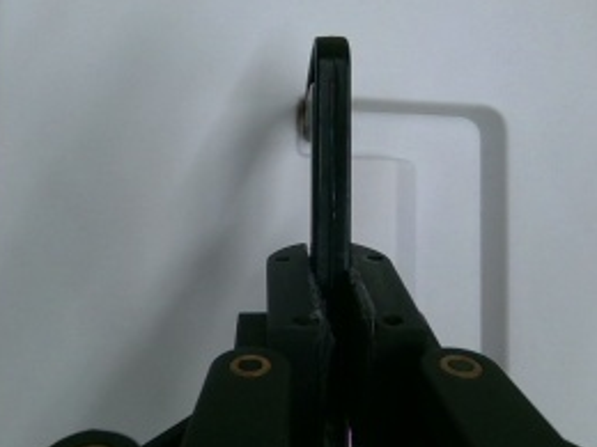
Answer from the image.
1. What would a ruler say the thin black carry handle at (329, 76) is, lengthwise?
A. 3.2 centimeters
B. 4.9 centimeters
B
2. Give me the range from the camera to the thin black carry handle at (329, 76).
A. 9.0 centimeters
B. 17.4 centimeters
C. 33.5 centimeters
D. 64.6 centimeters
A
